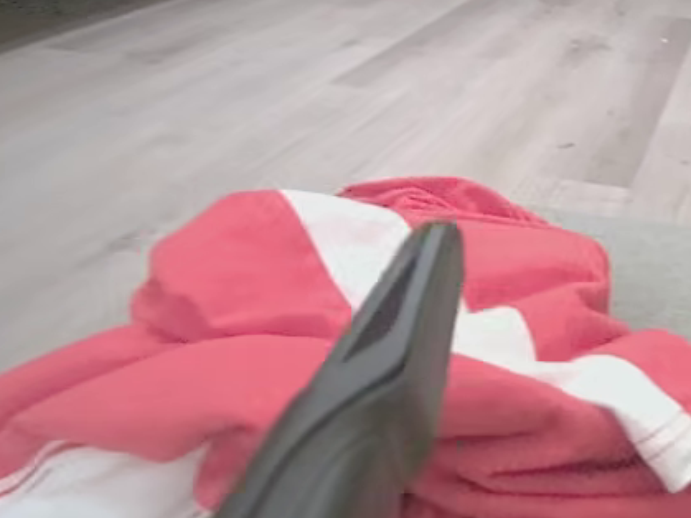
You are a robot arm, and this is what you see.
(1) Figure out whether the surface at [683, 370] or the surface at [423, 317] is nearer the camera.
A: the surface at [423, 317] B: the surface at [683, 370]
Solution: A
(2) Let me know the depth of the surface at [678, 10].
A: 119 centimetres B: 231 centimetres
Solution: B
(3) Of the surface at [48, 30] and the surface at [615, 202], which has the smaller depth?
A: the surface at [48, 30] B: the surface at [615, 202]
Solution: B
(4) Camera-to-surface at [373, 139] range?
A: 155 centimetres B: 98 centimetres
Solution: A
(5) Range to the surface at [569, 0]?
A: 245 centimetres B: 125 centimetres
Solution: A
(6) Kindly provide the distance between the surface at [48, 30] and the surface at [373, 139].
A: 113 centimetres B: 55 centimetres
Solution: A
